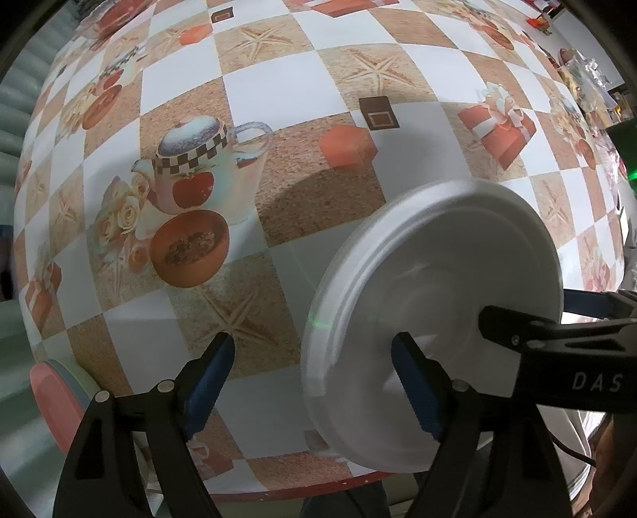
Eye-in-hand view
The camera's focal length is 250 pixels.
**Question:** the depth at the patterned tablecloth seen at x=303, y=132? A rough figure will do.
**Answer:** By my estimate, the patterned tablecloth seen at x=303, y=132 is 13 centimeters from the camera.

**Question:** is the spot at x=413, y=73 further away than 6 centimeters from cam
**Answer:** yes

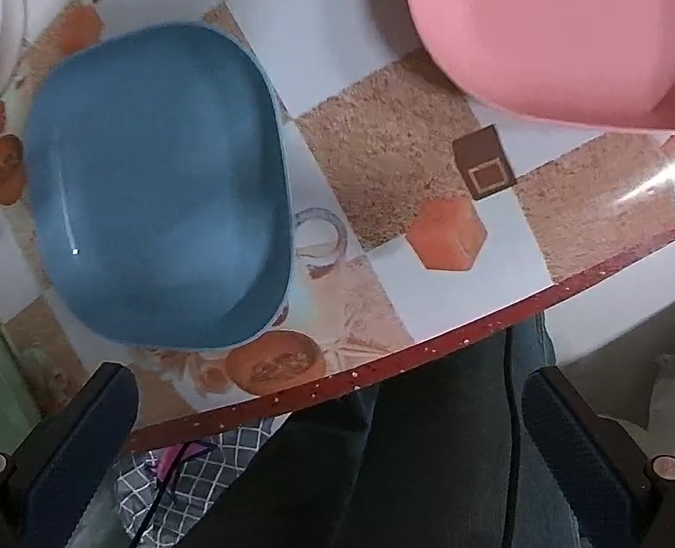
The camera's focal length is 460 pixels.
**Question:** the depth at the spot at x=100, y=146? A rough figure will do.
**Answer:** By my estimate, the spot at x=100, y=146 is 20 centimeters from the camera.

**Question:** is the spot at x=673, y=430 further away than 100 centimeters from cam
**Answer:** no

